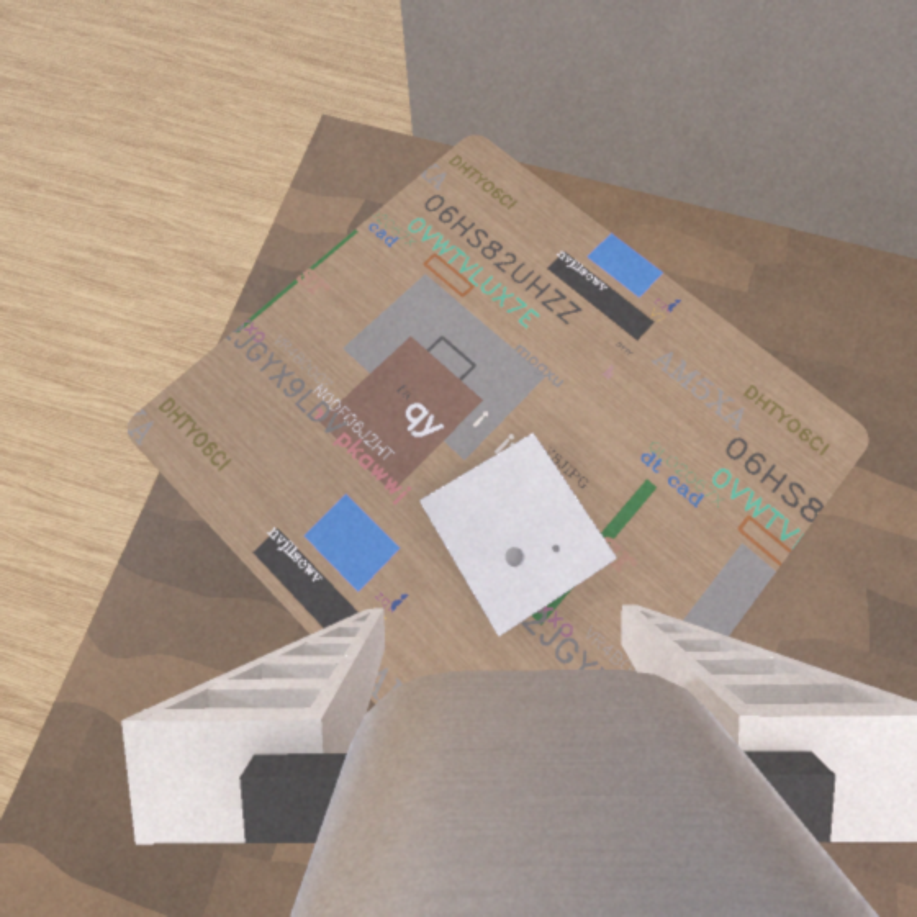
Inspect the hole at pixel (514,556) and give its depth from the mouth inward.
0.8 centimetres
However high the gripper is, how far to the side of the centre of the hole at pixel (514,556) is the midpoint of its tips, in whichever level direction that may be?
3.0 centimetres
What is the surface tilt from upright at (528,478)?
90°
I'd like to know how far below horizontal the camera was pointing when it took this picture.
77°
